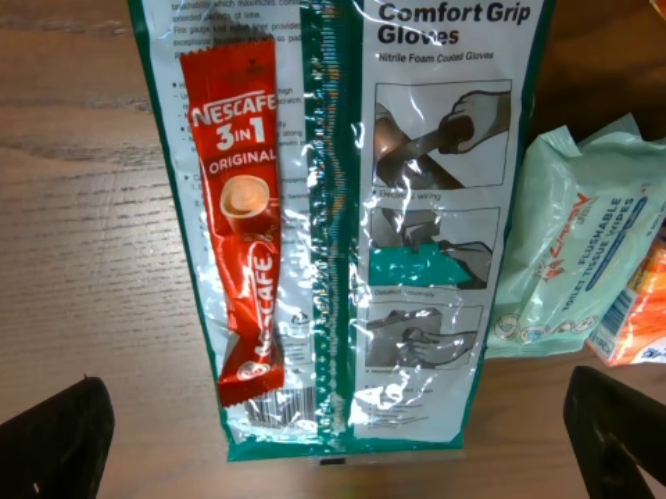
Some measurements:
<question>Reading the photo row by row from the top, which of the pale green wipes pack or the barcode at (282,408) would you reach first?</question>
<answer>the pale green wipes pack</answer>
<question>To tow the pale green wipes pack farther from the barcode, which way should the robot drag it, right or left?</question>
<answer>right</answer>
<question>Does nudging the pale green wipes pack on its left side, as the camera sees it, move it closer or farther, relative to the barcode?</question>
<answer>farther</answer>
